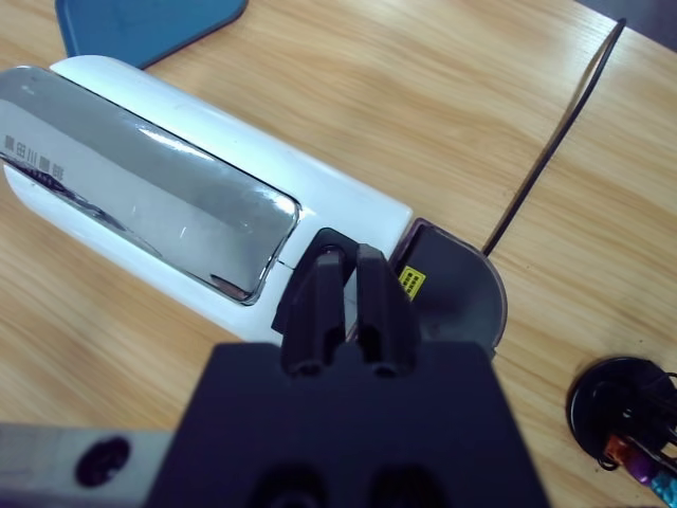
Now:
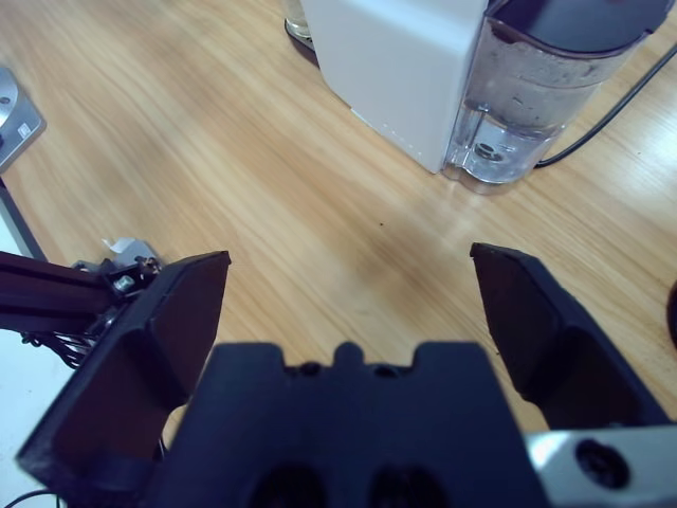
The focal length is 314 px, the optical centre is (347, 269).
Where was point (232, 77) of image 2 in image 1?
hidden
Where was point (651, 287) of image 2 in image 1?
[549, 393]
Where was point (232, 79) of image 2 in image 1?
hidden
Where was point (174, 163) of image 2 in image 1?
[105, 359]
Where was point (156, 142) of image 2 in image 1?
[79, 339]
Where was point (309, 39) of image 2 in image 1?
hidden
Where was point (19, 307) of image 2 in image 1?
out of view
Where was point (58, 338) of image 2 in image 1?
out of view
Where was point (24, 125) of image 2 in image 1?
out of view
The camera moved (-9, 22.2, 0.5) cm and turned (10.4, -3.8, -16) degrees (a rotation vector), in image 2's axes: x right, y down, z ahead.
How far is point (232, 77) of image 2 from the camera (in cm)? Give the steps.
In image 1: hidden, so can't triangulate
Depth by eye: about 39.2 cm
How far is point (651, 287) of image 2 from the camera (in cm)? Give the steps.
In image 1: (549, 393)
Lens distortion: small
With the camera's turn undone = (549, 393) rotated by (-10.4, 3.8, 16) degrees = (547, 538)
Disparity in y = 538 - 287 = 251 px
Pixels from centre = 538 - 269 = 269 px
Depth = (focal length * move down - pixels from centre * move ahead) / disparity = (314 * 22.2 - 269 * 0.5) / 251 = (6970.8 - 134.5) / 251 = 6836.3 / 251 = 27.2 cm
